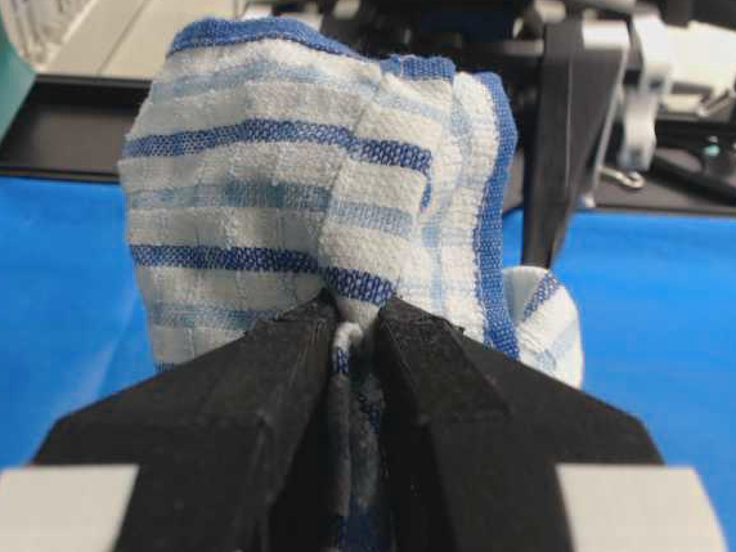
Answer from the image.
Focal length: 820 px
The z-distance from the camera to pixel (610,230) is 69.1 cm.
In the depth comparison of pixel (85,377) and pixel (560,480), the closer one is pixel (560,480).
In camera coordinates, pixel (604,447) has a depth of 9.1 cm.
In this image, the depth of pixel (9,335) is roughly 56.0 cm.
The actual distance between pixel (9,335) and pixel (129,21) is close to 257.1 cm.
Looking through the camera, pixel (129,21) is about 287.7 cm away.
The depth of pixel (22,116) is 81.8 cm.
